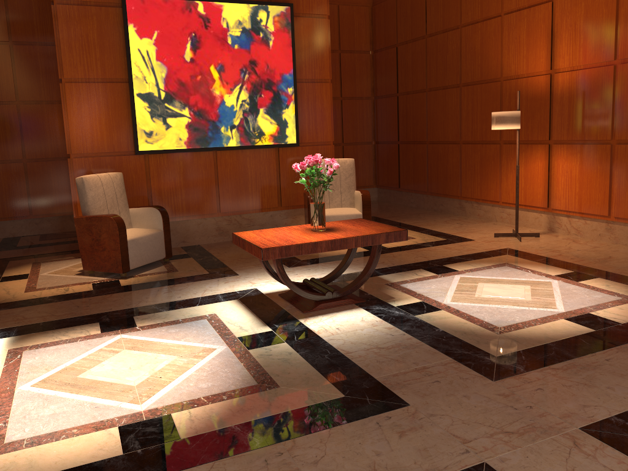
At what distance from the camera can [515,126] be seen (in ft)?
19.2

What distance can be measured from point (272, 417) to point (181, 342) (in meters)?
1.17

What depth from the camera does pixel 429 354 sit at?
312 cm

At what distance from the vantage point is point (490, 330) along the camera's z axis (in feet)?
11.3

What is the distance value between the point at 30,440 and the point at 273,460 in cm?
111

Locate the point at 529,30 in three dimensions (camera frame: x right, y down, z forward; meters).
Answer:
(2.56, -2.17, 6.46)

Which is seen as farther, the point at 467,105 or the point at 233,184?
the point at 467,105

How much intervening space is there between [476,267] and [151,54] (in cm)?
415

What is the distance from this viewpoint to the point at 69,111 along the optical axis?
19.1 ft

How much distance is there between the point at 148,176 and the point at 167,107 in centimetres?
83

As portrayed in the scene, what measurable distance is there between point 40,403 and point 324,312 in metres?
1.90

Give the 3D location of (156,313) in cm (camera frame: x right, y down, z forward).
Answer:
(-118, 75, 406)

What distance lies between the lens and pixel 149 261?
547 cm

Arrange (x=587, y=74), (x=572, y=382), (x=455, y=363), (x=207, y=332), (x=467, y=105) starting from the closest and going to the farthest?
(x=572, y=382), (x=455, y=363), (x=207, y=332), (x=587, y=74), (x=467, y=105)

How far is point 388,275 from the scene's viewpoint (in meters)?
4.85

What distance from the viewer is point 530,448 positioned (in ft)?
7.14

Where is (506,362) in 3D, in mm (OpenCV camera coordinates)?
(1055, 815, 2973)

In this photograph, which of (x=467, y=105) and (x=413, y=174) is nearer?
(x=467, y=105)

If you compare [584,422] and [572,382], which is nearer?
[584,422]

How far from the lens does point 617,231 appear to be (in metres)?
5.73

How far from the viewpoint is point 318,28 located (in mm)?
6891

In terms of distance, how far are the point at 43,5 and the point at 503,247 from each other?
6.83 meters

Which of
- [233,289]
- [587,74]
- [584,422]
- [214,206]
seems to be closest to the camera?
[584,422]
